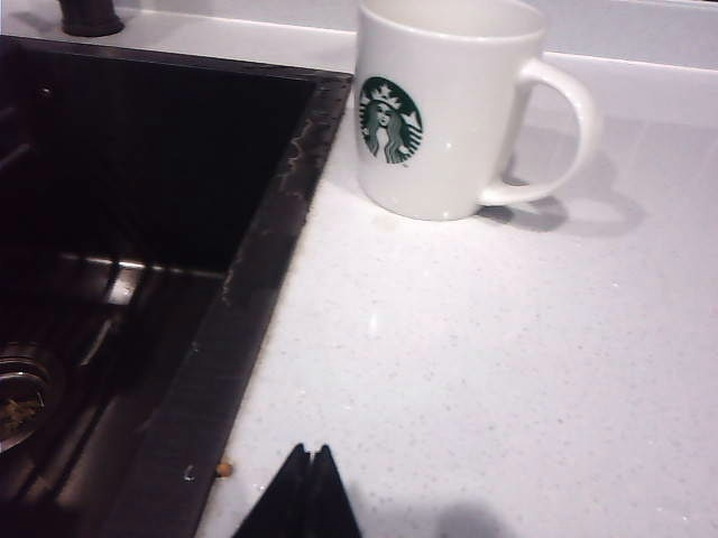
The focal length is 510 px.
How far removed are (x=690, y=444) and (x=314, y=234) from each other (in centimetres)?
17.2

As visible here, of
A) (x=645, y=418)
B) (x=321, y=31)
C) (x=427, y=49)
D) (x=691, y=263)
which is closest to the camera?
(x=645, y=418)

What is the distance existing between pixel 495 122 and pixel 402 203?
0.195 ft

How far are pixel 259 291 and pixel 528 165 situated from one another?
0.192 metres

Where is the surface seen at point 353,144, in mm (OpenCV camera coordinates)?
(-7, -78, 322)

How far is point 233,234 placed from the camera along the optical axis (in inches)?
18.49

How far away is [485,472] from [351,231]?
0.131 m

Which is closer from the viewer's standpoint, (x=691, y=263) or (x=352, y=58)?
(x=691, y=263)

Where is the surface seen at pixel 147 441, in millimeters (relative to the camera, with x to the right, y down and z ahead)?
(-67, 53, 157)

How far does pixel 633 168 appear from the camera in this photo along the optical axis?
1.047 ft

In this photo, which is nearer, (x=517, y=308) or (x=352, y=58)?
(x=517, y=308)

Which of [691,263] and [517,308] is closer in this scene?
[517,308]

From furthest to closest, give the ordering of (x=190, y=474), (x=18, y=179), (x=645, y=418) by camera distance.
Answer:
1. (x=18, y=179)
2. (x=645, y=418)
3. (x=190, y=474)

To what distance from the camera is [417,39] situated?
205 millimetres

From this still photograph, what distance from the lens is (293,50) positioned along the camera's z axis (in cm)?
44.4

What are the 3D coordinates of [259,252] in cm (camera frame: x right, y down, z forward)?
(-4.8, -0.7, 23.0)

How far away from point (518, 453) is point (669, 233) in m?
0.167

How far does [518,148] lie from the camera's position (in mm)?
331

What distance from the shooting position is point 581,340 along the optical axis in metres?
0.206

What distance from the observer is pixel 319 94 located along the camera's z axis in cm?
36.6

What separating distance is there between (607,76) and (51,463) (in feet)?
1.745

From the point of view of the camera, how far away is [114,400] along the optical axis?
0.395 metres

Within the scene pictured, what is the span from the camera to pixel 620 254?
0.251 m
